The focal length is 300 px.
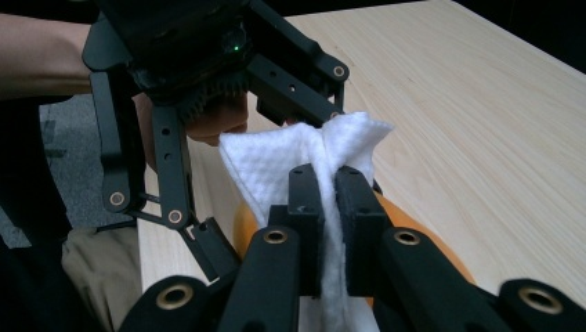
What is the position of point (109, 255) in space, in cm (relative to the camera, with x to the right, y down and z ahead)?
(-20.1, 9.8, 33.0)

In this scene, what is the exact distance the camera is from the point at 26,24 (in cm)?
20.3

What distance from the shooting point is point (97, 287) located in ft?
0.989

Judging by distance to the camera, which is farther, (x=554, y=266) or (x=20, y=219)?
(x=20, y=219)

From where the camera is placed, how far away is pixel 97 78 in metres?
0.119

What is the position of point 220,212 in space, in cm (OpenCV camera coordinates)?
(-6.1, 3.8, 25.4)

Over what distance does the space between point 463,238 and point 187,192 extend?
0.745 ft

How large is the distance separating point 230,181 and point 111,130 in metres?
0.161

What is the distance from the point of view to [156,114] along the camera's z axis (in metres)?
0.125

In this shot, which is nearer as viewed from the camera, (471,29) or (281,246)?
(281,246)

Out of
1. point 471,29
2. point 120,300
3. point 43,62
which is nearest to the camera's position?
point 43,62

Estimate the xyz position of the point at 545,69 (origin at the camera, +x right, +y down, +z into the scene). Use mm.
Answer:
(367, -141, 431)

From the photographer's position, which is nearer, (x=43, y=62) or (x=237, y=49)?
(x=237, y=49)

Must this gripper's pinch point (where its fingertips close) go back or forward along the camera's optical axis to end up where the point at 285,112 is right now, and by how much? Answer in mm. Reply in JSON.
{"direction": "forward", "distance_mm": 31}

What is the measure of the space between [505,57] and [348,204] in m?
0.514

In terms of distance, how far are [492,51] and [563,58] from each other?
112.7cm

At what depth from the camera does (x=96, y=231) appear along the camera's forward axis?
1.257 ft

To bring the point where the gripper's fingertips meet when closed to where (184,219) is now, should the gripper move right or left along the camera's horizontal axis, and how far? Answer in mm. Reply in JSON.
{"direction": "left", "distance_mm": 51}

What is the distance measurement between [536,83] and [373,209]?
1.554 feet

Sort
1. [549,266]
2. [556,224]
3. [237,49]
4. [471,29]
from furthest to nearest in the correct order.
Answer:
[471,29], [556,224], [549,266], [237,49]

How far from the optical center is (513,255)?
0.778ft

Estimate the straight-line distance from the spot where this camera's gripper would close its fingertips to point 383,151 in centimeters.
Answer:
21.4

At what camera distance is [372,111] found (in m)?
0.349

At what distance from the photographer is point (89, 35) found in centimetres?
12.1

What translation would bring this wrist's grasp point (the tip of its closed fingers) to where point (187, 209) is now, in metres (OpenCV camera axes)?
(-0.050, 0.009, 0.006)

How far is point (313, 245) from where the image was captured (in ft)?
0.244

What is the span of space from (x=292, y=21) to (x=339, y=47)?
107 millimetres
